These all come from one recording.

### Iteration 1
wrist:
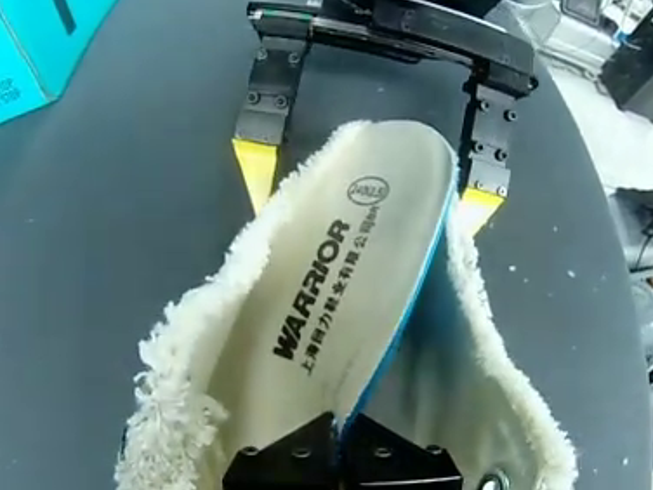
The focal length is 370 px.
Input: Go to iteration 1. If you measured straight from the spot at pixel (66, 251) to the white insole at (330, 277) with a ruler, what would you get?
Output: 145 mm
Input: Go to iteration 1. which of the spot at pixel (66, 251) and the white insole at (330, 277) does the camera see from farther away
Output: The spot at pixel (66, 251)

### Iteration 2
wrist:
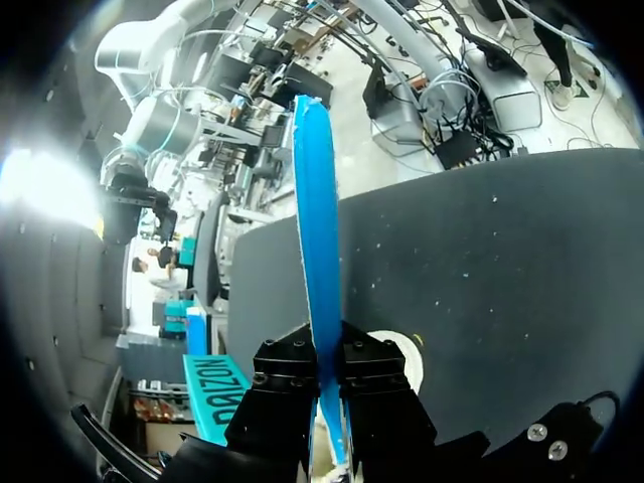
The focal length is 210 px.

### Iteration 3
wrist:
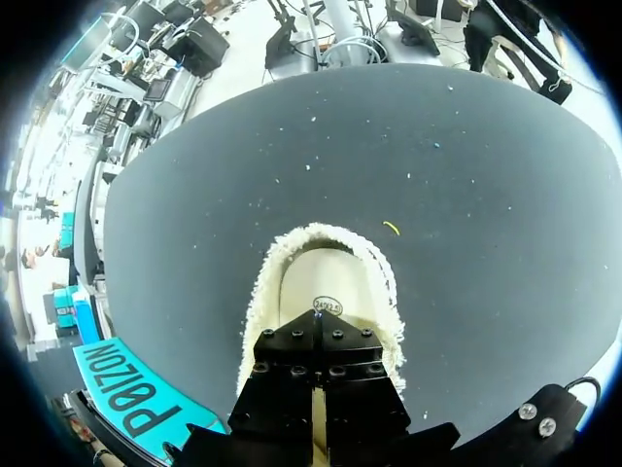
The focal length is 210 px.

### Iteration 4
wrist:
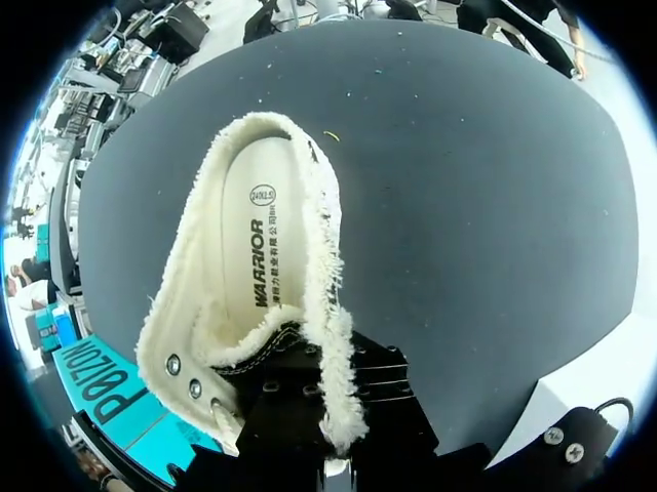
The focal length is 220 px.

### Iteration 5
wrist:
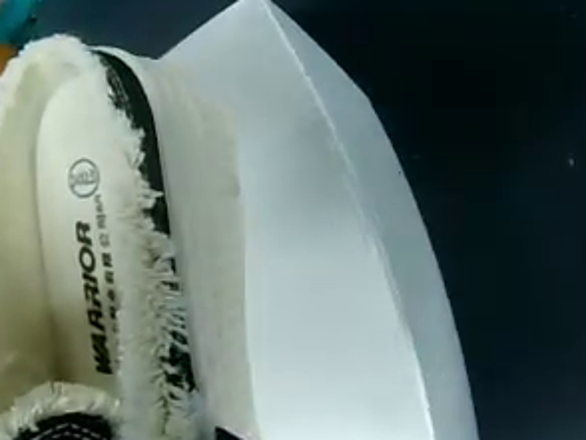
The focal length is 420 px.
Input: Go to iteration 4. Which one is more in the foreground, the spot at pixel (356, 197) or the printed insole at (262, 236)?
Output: The printed insole at (262, 236)
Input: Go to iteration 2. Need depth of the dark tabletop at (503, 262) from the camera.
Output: 121 mm

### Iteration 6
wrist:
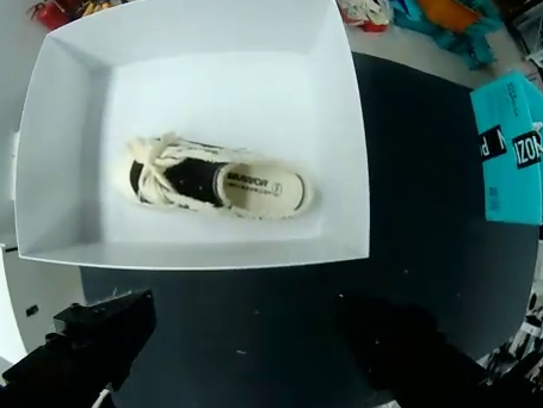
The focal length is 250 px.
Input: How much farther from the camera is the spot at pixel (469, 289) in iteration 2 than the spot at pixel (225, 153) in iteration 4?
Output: 47 mm
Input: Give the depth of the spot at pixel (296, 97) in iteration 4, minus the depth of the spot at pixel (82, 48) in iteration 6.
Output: -109 mm
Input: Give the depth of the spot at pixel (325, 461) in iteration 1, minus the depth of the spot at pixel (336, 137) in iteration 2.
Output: -1504 mm
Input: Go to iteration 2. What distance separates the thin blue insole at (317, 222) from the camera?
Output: 63 mm
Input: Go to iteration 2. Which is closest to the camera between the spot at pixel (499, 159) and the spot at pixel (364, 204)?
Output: The spot at pixel (499, 159)
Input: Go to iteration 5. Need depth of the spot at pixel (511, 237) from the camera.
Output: 229 mm
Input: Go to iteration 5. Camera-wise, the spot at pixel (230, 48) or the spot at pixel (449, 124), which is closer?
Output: The spot at pixel (230, 48)
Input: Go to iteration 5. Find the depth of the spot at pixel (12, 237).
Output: 98 mm
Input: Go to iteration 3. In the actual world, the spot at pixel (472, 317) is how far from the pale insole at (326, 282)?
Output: 112 mm
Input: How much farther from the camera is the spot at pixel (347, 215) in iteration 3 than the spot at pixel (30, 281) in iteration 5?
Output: 34 mm
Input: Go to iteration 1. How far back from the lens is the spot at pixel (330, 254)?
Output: 127 mm
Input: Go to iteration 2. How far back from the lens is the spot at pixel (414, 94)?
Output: 640 mm
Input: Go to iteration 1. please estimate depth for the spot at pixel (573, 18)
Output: 1215 mm
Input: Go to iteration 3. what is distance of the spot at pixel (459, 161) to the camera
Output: 113 mm
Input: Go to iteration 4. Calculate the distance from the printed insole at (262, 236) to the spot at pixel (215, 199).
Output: 34 mm
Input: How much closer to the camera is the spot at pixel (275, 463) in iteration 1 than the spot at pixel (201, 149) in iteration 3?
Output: 108 mm
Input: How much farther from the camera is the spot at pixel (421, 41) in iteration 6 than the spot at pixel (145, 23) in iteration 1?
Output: 977 mm
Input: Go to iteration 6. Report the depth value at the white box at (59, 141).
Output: 251 mm
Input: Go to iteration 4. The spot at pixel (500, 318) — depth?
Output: 124 mm
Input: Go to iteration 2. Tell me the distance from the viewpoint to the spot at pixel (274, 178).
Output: 2202 mm
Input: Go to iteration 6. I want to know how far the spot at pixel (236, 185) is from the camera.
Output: 315 mm
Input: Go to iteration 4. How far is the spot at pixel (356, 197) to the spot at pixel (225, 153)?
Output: 82 mm
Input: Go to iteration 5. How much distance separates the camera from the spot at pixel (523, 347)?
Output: 220 mm
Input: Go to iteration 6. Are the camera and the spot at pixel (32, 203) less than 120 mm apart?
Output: No
